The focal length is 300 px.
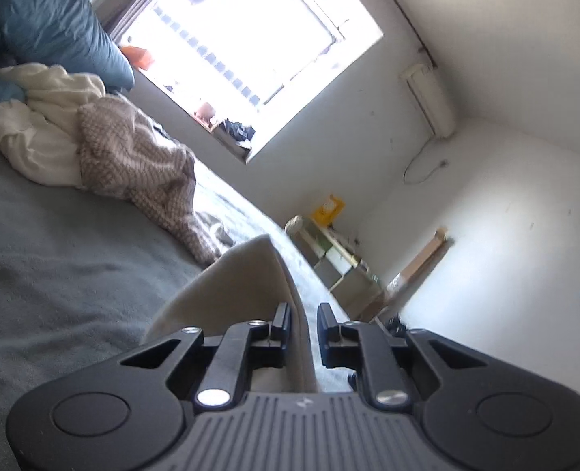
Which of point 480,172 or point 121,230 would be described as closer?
point 121,230

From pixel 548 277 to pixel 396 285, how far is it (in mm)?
1156

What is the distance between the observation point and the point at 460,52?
1.874 m

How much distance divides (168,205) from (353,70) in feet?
7.170

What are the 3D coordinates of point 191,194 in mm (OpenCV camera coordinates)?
(-237, -98, 698)

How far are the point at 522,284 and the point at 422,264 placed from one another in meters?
0.800

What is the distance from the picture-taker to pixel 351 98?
231.5 centimetres

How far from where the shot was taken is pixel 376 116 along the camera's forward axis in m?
2.455

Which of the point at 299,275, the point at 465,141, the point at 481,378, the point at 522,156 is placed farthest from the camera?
the point at 465,141

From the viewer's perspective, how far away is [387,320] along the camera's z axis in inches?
76.80

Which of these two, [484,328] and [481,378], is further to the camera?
[484,328]

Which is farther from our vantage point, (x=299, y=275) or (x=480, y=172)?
(x=480, y=172)

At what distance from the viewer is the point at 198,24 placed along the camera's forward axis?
2127 millimetres

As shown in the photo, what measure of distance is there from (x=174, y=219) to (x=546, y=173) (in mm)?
2568

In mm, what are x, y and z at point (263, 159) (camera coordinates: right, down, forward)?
(-208, -600, 2323)

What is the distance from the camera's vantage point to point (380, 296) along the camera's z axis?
2181 millimetres

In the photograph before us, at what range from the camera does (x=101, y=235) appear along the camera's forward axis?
40.5 centimetres

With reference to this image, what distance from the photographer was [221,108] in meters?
2.625

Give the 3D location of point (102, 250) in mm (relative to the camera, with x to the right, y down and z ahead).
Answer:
(-273, 22, 379)

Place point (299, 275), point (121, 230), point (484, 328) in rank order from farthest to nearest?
point (484, 328) > point (299, 275) > point (121, 230)

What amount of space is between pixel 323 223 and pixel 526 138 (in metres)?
2.051

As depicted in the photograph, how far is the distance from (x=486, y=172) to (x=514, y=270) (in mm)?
962

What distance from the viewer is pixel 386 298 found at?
2.144 m
